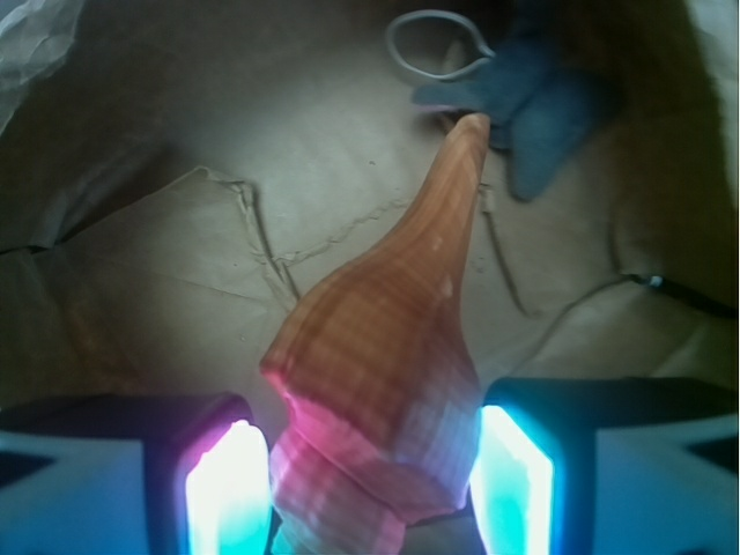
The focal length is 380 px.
Say the depth of the surface at x=238, y=278. Report lengths in centimeters. Roughly is fine. about 19 cm
Could you tell me how far apart the surface at x=546, y=320 and the surface at x=101, y=172 really are? Report lengths in centimeters. Roughly is fine. about 23 cm
Which lies at the greater depth: the surface at x=80, y=239 or the surface at x=280, y=36? the surface at x=80, y=239
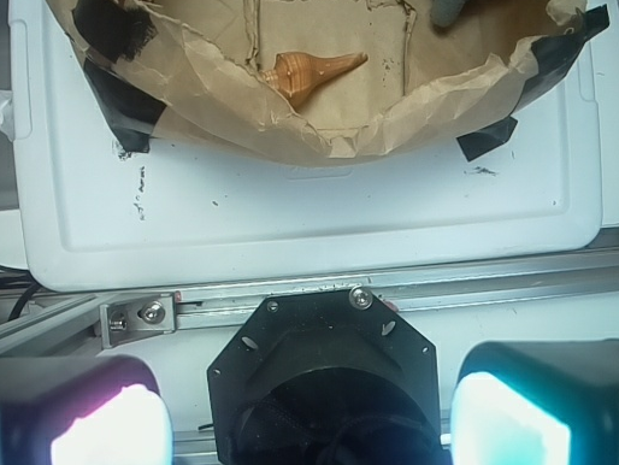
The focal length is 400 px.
Say the depth of the surface at x=326, y=228. Report lengths in centimeters. Roughly is fine. about 28 cm
Could you tell me how far apart the surface at x=188, y=233 and the surface at x=458, y=324 really are? Report lengths in centimeters. Roughly is fine. about 20 cm
